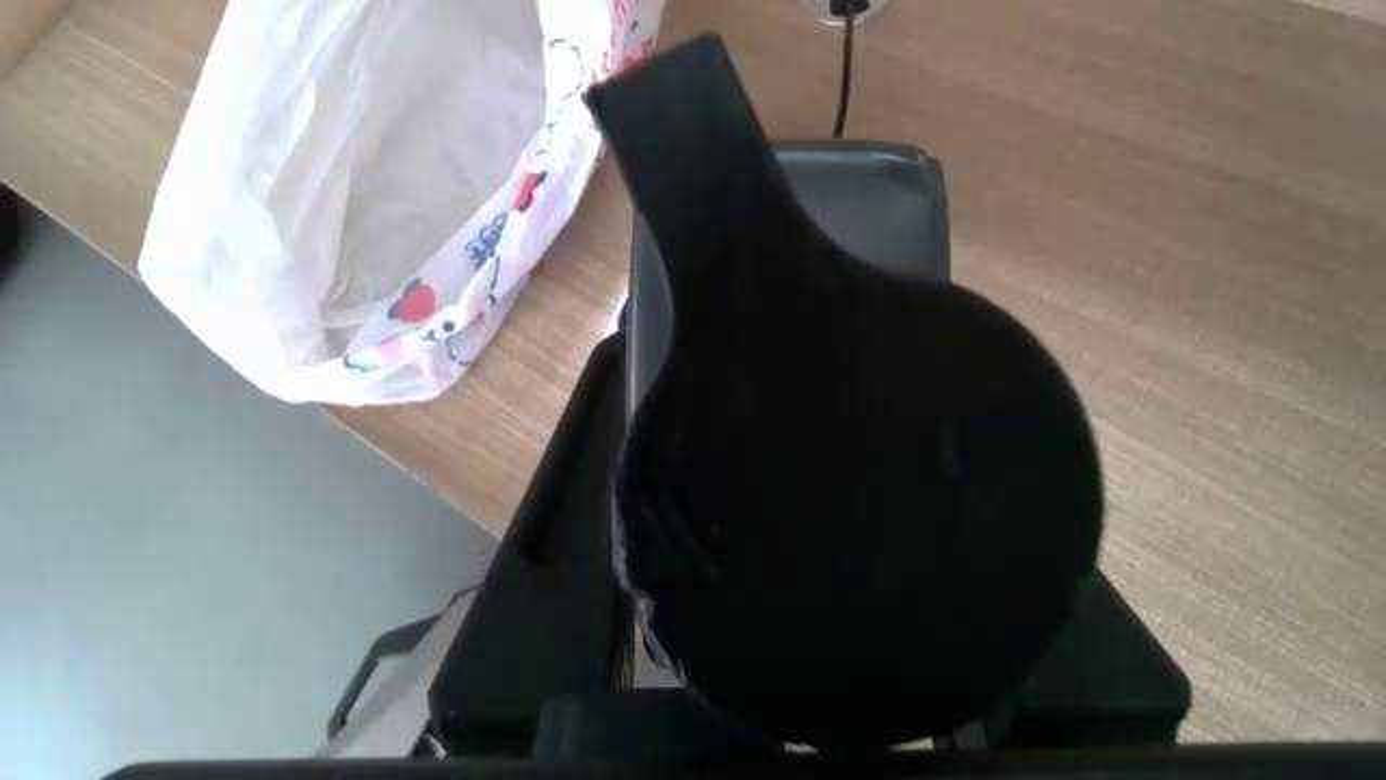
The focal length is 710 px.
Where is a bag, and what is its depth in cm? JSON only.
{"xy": [386, 148], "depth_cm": 47.1}
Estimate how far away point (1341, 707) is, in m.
0.297
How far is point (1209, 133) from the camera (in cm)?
38.5
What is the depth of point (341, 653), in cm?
108.8
